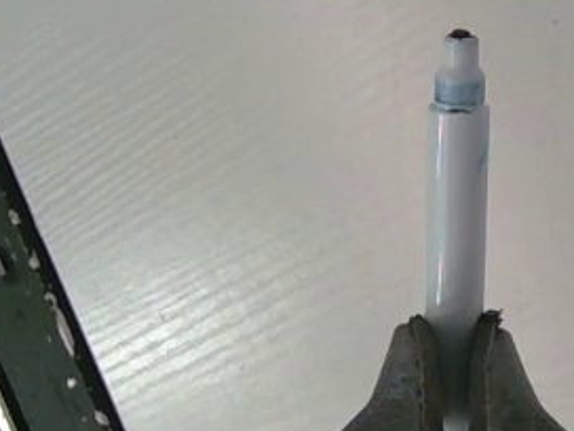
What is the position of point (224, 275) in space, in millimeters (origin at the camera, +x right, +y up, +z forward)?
(-19, -20, 309)

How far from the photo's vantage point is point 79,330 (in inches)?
13.89

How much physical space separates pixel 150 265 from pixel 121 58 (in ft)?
0.23

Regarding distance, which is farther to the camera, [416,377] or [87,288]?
[87,288]

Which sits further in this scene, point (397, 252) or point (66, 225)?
point (66, 225)

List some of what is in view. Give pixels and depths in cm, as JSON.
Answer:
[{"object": "thin white pen", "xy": [454, 186], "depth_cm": 12.7}]

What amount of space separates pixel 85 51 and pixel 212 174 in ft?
0.21

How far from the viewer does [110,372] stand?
1.135ft

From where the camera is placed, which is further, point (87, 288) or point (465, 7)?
point (87, 288)

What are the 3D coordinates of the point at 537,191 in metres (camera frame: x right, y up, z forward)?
(0.069, 0.007, 0.243)

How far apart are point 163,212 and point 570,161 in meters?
0.14

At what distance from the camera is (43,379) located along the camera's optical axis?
0.36m

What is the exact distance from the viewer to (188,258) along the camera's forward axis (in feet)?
1.04

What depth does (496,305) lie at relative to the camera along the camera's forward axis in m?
0.25

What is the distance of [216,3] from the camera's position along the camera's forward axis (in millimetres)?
296

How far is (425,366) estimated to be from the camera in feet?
0.39

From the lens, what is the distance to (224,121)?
300 mm

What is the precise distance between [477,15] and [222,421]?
0.534ft
